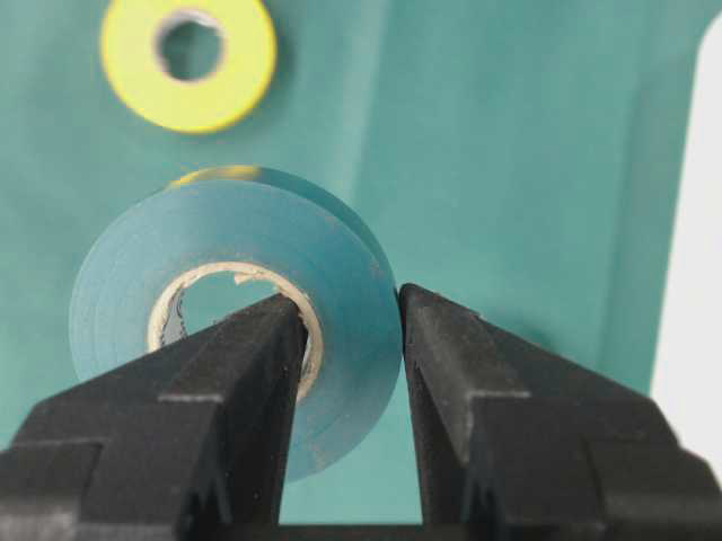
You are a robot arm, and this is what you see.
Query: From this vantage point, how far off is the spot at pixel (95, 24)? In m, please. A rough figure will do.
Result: 0.33
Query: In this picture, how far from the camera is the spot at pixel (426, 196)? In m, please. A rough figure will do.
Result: 0.35
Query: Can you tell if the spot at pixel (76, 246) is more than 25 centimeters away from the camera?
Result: yes
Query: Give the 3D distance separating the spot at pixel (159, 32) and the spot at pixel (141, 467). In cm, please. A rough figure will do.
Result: 28
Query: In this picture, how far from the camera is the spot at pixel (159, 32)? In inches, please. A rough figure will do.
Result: 13
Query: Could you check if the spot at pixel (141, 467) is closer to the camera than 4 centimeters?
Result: no
